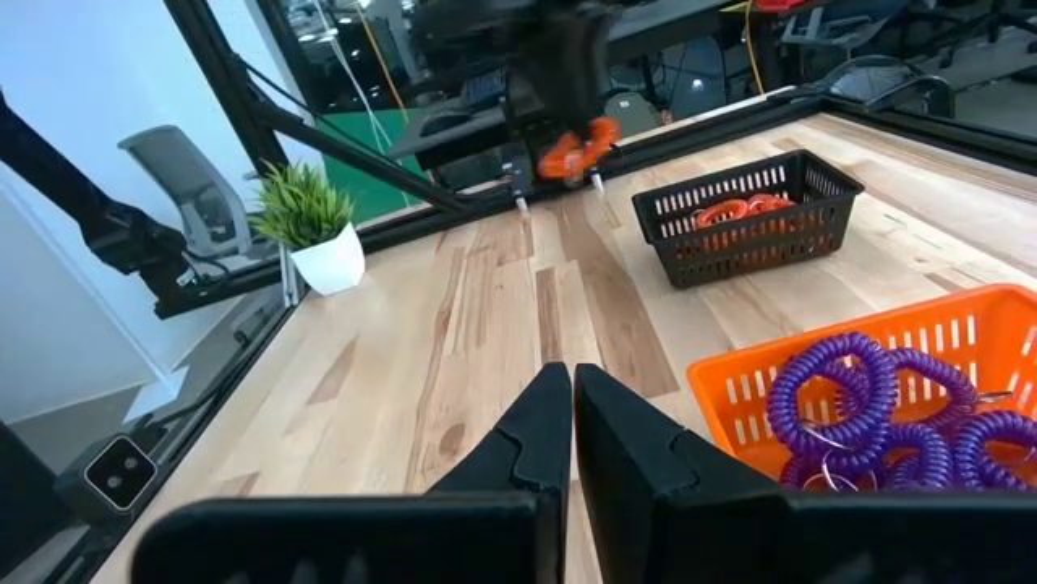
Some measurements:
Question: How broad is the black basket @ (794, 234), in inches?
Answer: ~5.9 inches

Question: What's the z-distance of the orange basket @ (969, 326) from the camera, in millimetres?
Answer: ~244 millimetres

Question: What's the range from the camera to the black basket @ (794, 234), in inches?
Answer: ~15.5 inches

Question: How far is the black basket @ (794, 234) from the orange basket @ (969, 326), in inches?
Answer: ~6.3 inches

